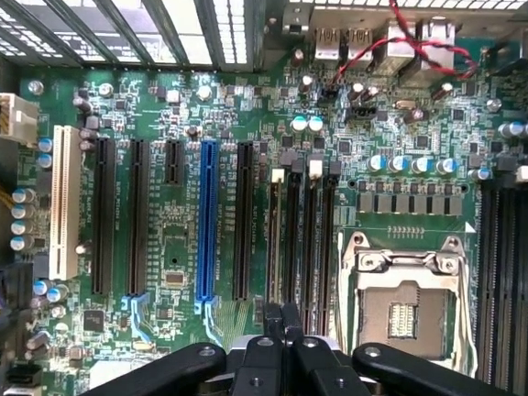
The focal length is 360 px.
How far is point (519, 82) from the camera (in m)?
0.21
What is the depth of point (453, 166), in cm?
20.3
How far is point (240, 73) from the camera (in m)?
0.21
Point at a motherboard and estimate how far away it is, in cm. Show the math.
Position in the image: (190, 199)
Edges: (14, 238), (482, 206)
Span in the image = √((482 − 14)² + (238 − 206)²) = 469 px
Physical span ≈ 27.1 cm
Distance from the camera = focal length × physical span ÷ span in the image = 360 × 27.1 ÷ 469 = 20.8 cm
